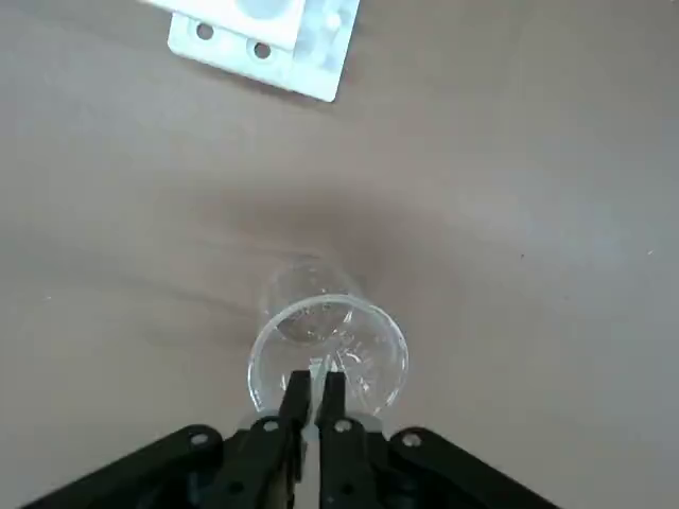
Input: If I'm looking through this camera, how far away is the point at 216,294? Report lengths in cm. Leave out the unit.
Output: 27.7
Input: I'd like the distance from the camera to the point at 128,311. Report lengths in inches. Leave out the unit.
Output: 10.6
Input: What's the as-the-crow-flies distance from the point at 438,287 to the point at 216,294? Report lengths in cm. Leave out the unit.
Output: 15.9
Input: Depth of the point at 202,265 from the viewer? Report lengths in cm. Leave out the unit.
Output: 27.1
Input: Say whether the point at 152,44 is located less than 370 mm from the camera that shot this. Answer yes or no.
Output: yes
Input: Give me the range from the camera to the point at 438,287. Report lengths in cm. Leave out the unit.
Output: 30.6
